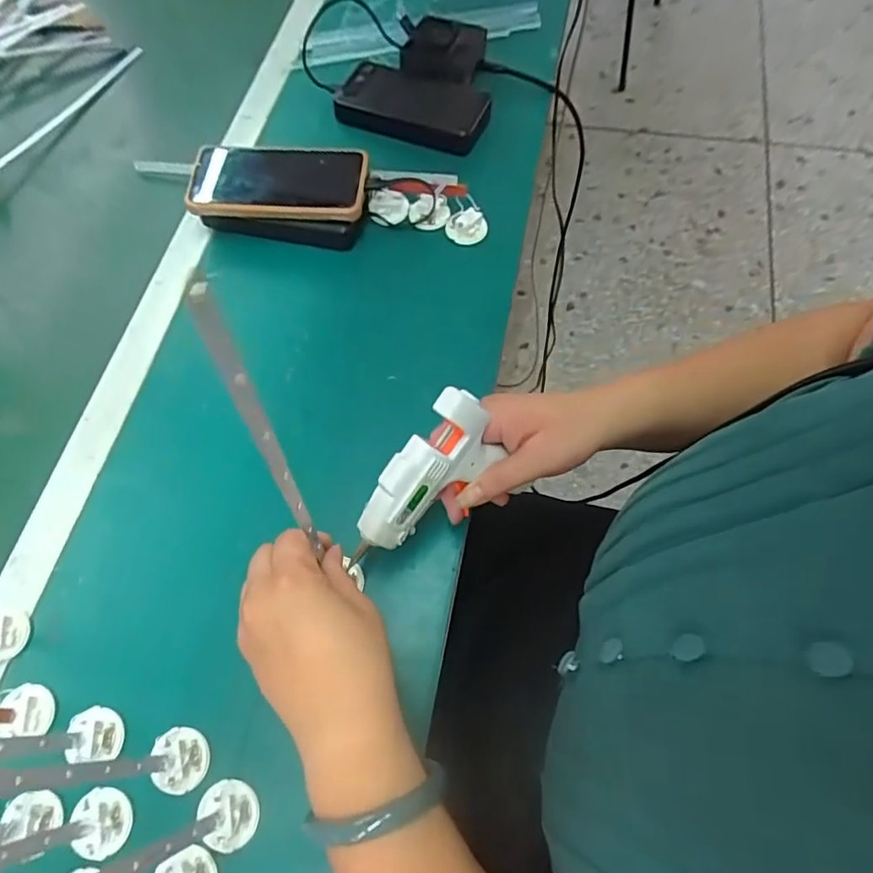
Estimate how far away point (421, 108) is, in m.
0.54
